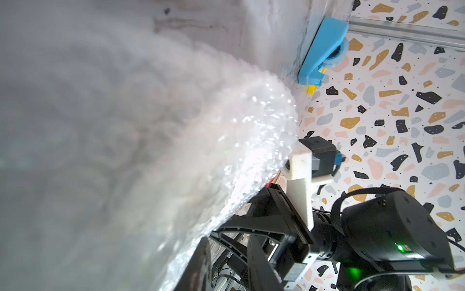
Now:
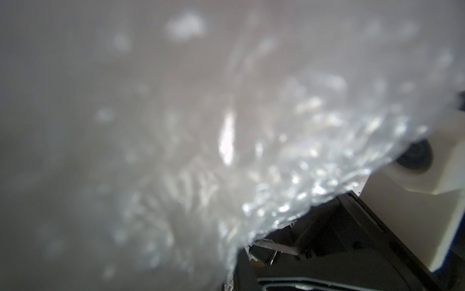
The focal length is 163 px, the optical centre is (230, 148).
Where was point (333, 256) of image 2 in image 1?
[263, 218]
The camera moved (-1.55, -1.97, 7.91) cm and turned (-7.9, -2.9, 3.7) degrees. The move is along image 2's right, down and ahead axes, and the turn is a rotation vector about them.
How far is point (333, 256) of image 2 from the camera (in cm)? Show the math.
Match in image 1: (263, 218)
Lens distortion: small, but non-square pixels can throw off triangulation
Depth ~ 10.1 cm
